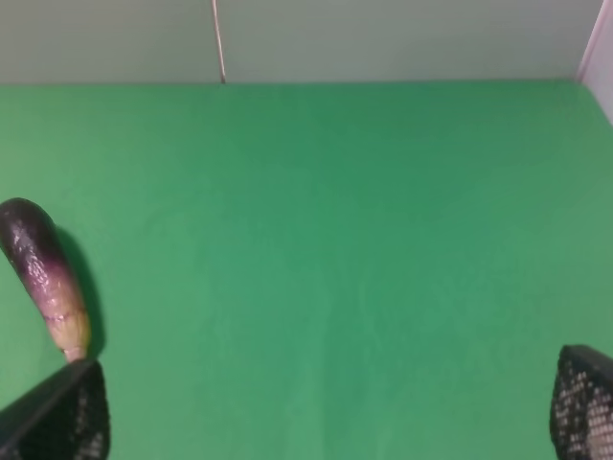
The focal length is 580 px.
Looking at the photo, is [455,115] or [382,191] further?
[455,115]

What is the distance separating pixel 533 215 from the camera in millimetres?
550

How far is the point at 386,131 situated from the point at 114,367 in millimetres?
372

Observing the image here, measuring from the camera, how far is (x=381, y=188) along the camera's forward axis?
1.875ft

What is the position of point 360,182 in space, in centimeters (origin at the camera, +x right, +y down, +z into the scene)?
(5.3, -4.9, 57.6)

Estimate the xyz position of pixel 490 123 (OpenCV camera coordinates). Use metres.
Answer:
(0.203, -0.121, 0.652)

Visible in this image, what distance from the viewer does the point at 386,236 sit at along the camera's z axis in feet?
1.73

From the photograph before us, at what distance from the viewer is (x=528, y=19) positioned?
66.6 cm

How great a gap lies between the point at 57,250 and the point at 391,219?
28.4 centimetres

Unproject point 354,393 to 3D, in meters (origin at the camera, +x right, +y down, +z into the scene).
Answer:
(0.034, 0.114, 0.416)

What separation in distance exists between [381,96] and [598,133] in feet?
0.78

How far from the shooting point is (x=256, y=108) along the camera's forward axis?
2.170 ft

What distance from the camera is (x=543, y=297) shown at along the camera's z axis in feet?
1.58

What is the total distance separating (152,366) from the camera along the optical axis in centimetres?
42.7

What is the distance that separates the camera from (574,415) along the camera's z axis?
10.5 cm

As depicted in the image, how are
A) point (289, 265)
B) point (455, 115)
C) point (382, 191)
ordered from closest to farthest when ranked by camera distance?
point (289, 265)
point (382, 191)
point (455, 115)

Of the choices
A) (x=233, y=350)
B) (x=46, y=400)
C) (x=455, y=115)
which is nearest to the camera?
(x=46, y=400)

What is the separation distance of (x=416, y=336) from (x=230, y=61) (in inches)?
15.81

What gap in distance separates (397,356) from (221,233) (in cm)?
19.0

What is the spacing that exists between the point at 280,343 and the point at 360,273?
0.10m

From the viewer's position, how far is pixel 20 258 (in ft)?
1.43

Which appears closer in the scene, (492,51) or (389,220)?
(389,220)

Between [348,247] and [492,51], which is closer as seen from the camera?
[348,247]
